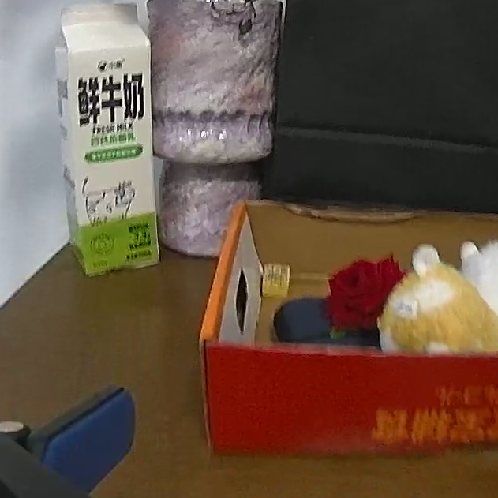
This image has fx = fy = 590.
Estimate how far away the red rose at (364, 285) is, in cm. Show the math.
Real span ≈ 4.4 cm
Opposite edges: (361, 260), (370, 328)
Apparent span = √((370 − 361)² + (328 − 260)²) = 69 px
Depth = focal length × real span ÷ apparent span = 590 × 4.4 ÷ 69 = 37.6 cm
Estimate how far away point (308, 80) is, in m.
0.499
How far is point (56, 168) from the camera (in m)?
0.646
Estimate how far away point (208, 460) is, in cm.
29.8
